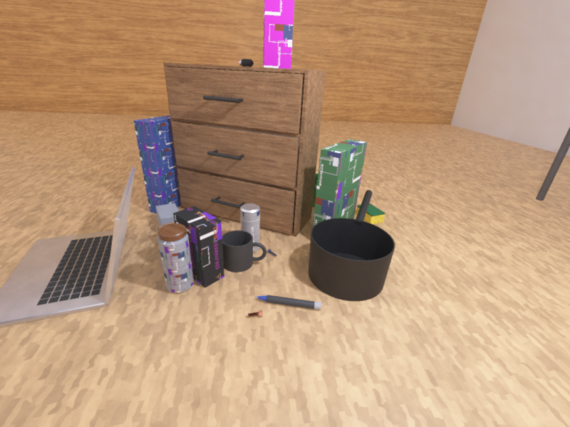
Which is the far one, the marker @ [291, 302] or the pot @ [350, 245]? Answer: the pot
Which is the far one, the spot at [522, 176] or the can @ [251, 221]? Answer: the spot at [522, 176]
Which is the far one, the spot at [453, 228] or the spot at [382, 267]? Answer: the spot at [453, 228]
